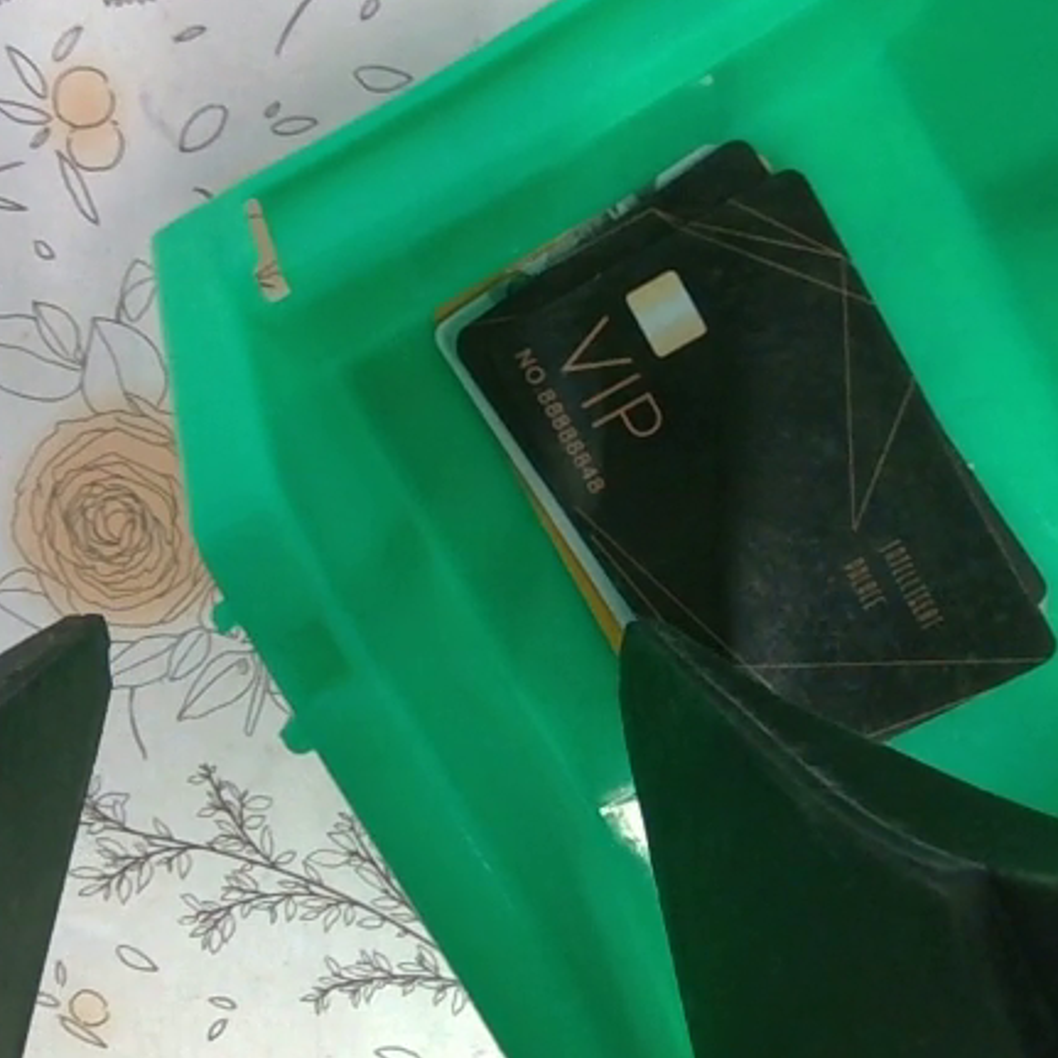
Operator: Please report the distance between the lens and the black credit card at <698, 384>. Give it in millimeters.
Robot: 162 mm.
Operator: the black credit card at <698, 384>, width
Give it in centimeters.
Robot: 5.5 cm.
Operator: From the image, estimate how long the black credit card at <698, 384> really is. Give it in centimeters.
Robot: 8.9 cm.
